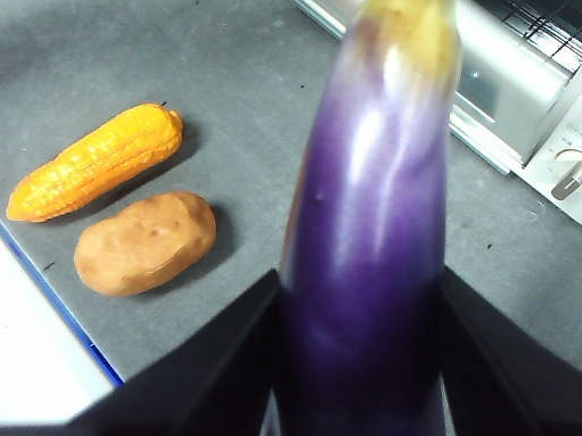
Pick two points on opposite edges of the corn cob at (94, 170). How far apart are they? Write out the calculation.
Real span ≈ 4.2 cm
Edges: (78, 141), (106, 190)
Span in pixels = √((106 - 78)² + (190 - 141)²) = 56 px
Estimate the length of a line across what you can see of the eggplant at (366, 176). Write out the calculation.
Real span ≈ 3.0 cm
Edges: (300, 173), (445, 180)
Span in pixels = √((445 - 300)² + (180 - 173)²) = 145 px
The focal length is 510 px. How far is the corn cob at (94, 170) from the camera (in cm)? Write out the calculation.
Depth = focal length · real span / span in pixels = 510 · 4.2 / 56 = 38.2 cm
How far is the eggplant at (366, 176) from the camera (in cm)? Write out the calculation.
Depth = focal length · real span / span in pixels = 510 · 3.0 / 145 = 10.6 cm
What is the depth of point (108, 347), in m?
0.36
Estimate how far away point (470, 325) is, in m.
0.09
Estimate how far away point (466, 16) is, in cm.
35.1
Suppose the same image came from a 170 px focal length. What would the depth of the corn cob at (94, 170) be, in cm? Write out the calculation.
Depth = focal length · real span / span in pixels = 170 · 4.2 / 56 = 12.8 cm
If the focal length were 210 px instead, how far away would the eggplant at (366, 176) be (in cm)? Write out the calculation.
Depth = focal length · real span / span in pixels = 210 · 3.0 / 145 = 4.3 cm
